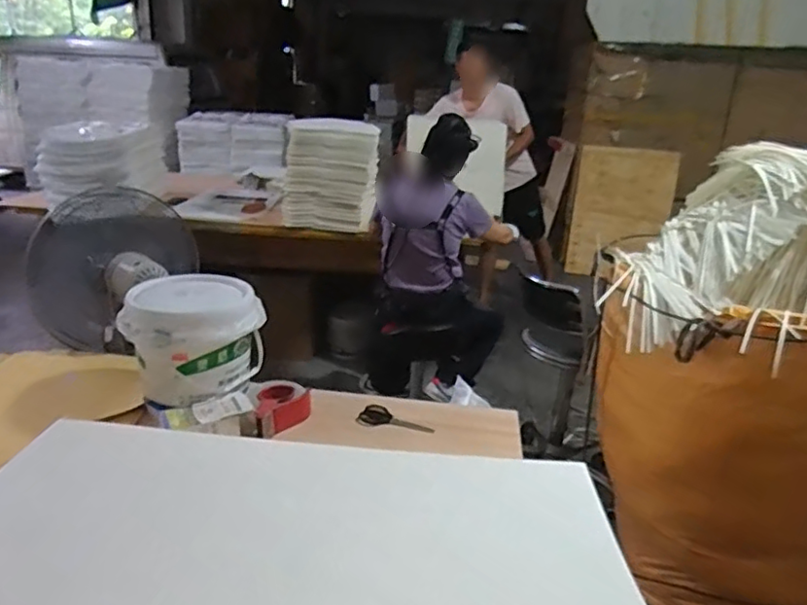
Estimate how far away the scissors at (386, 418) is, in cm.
132.5
